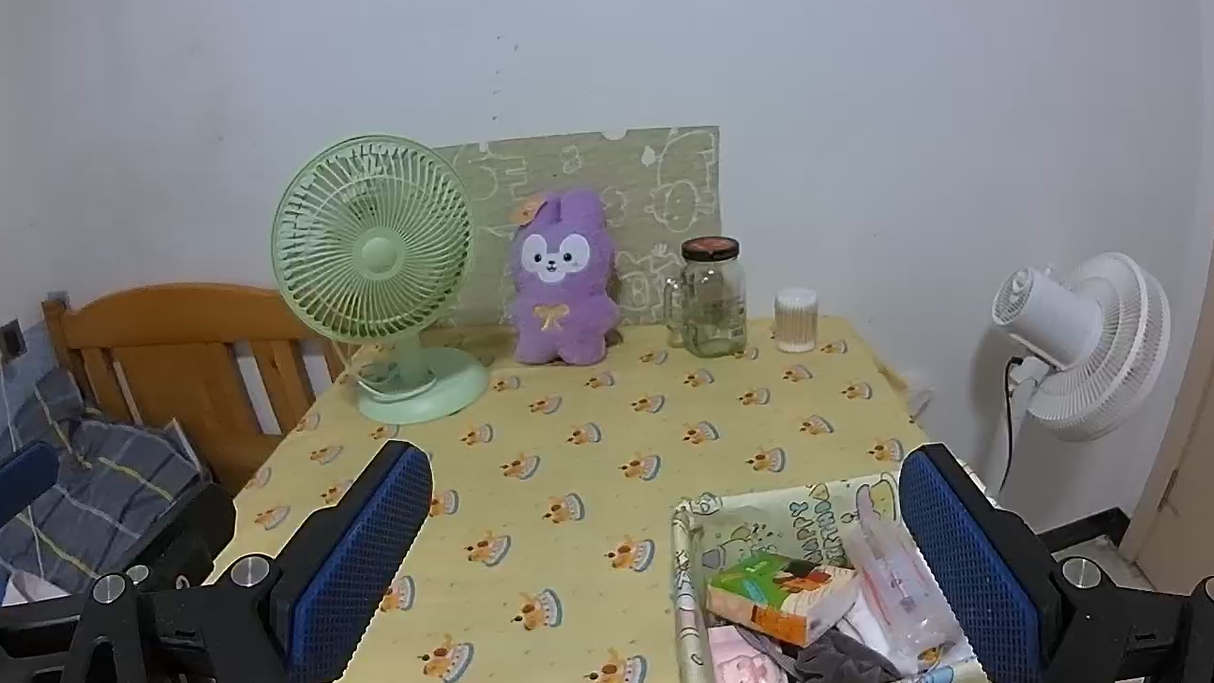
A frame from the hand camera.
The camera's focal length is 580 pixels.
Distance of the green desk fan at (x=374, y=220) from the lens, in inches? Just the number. 19.6
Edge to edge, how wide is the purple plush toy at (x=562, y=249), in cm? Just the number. 11.9
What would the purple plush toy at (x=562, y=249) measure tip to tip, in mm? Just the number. 220
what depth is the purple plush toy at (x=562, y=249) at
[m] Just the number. 0.716
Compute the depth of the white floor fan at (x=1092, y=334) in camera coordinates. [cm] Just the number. 64.2
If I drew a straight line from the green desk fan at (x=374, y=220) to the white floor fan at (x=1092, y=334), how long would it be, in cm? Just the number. 89.4
